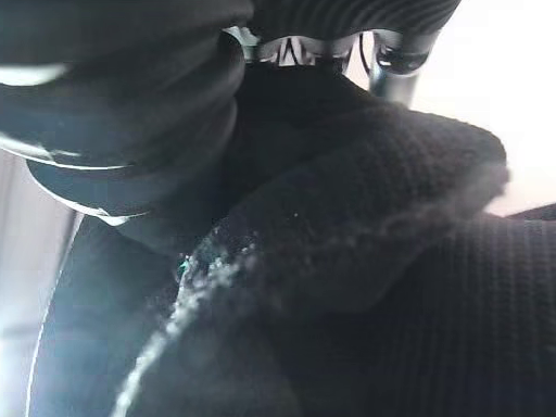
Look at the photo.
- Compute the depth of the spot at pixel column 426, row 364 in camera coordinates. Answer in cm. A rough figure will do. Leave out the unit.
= 6
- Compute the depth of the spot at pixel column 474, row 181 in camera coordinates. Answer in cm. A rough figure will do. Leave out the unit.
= 7
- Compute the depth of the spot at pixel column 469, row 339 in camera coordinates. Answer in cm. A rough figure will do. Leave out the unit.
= 7
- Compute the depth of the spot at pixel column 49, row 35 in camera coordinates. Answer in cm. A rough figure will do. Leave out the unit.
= 4
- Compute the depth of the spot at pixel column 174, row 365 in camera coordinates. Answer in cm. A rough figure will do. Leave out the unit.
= 7
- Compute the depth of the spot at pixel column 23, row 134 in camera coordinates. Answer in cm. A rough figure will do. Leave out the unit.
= 7
